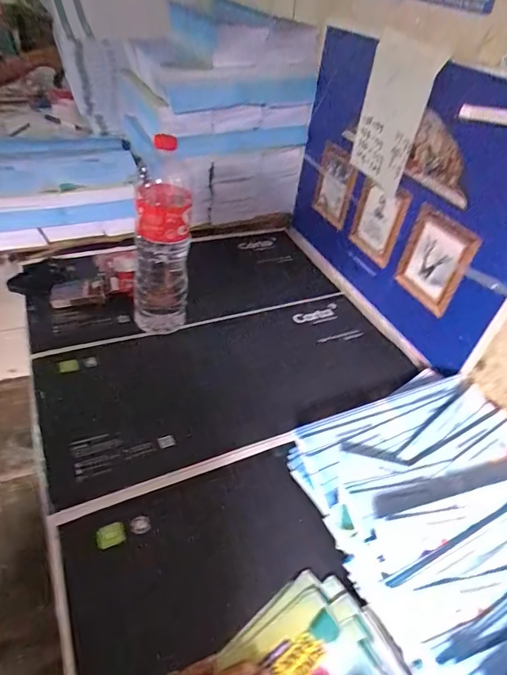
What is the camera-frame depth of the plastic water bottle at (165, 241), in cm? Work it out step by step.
Edges: (141, 157), (143, 332)
True span parallel to the image plane ≈ 27.2 cm
Apparent span = sqrt((143 - 141)^2 + (332 - 157)^2) = 175 px
Focal length ≈ 420 px
Distance = focal length * true span / apparent span = 420 * 27.2 / 175 = 65.3 cm
